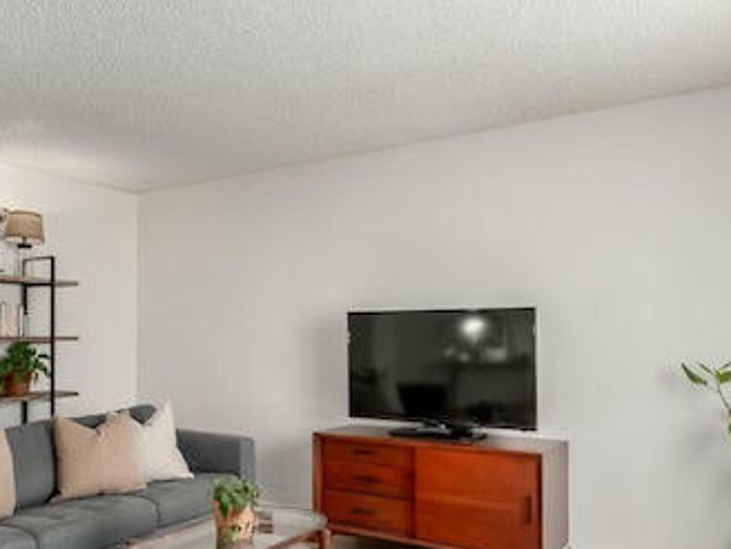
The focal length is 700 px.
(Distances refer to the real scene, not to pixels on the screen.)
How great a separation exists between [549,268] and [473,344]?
61cm

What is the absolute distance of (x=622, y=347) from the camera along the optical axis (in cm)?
387

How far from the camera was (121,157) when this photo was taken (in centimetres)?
455

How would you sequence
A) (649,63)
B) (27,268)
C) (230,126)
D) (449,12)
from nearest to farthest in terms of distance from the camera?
1. (449,12)
2. (649,63)
3. (230,126)
4. (27,268)

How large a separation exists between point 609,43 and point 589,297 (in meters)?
1.38

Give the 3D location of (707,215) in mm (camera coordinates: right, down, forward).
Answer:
(1658, -273, 3745)

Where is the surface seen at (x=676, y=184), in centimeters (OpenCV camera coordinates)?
(154, -44, 382)

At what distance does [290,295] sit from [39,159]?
1.94 metres

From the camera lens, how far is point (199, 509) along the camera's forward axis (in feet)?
12.0

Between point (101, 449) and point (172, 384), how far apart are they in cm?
174

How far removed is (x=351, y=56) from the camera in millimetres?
3116

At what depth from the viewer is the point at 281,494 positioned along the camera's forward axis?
188 inches

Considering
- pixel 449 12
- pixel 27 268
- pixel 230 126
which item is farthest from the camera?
pixel 27 268

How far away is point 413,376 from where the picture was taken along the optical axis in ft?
13.4

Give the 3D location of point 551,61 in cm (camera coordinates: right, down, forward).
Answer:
(79, -92, 330)

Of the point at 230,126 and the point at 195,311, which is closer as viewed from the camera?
the point at 230,126

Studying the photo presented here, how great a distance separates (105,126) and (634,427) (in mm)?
3297

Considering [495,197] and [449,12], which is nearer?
[449,12]

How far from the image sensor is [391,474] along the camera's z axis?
152 inches

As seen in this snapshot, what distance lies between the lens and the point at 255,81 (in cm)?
334

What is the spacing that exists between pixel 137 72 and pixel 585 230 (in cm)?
247

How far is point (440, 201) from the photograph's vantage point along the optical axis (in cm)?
443

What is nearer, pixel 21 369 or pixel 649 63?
pixel 649 63
